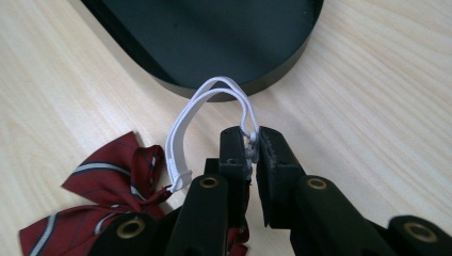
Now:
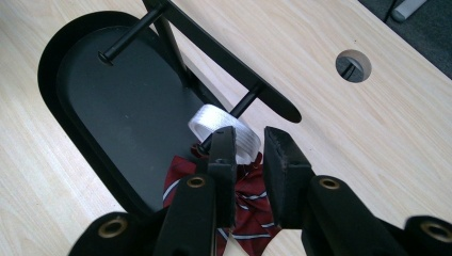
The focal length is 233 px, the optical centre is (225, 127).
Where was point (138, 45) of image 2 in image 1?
out of view
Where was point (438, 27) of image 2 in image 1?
out of view
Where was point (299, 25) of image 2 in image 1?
out of view
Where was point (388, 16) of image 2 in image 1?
out of view
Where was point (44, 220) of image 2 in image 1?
[36, 101]
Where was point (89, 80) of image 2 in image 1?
out of view
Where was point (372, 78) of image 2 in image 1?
out of view
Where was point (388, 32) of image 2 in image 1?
out of view
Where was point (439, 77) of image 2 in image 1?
out of view
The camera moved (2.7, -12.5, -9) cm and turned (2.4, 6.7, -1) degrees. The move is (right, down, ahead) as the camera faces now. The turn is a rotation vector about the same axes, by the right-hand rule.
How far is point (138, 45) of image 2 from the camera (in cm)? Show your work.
In image 1: out of view, so can't triangulate
Depth ~ 31.2 cm
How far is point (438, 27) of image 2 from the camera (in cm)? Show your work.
In image 1: out of view, so can't triangulate
Depth ~ 112.2 cm
